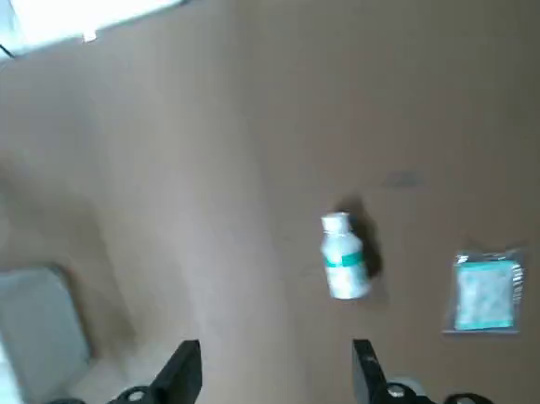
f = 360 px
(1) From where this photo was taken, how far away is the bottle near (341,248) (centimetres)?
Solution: Approx. 41.9 cm.
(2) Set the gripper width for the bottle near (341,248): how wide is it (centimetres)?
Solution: Approx. 4.5 cm.
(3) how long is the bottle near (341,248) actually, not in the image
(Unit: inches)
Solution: Approx. 4.1 in.
